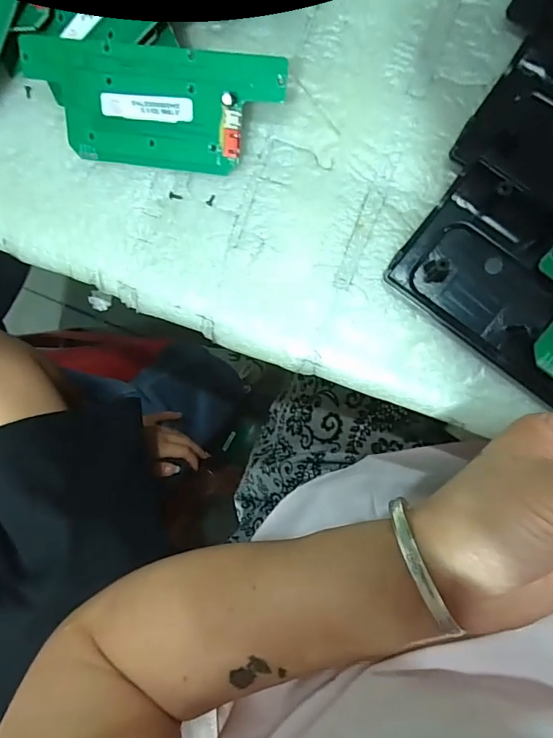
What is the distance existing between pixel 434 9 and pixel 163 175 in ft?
0.52

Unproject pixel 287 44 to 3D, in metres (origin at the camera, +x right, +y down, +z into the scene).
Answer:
(0.006, -0.168, 0.236)

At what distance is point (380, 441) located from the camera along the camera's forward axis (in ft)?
1.17

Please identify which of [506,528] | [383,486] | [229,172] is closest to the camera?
[506,528]

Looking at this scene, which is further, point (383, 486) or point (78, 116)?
point (383, 486)

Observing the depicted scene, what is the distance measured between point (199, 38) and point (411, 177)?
134mm

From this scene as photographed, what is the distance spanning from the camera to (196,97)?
0.23 meters

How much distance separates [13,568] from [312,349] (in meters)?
0.28

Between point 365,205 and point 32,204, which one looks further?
point 32,204

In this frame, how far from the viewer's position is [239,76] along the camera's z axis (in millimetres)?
220

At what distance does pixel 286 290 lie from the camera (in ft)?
0.79

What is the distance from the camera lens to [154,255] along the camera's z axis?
0.25m

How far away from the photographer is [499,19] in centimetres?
22.0

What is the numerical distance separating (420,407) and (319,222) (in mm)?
110

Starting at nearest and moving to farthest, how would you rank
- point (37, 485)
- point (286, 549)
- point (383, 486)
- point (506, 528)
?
point (506, 528), point (286, 549), point (383, 486), point (37, 485)

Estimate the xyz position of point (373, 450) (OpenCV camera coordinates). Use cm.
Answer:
(7.6, 6.4, 35.6)

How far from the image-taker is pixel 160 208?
25.0cm

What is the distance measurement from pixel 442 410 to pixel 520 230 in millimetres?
95

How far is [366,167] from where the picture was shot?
233 millimetres

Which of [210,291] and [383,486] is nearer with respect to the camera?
[210,291]

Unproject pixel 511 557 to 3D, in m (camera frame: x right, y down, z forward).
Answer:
(0.083, 0.067, 0.161)

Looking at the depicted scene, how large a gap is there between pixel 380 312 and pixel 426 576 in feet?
0.41

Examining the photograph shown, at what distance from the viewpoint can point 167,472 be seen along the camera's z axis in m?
0.54
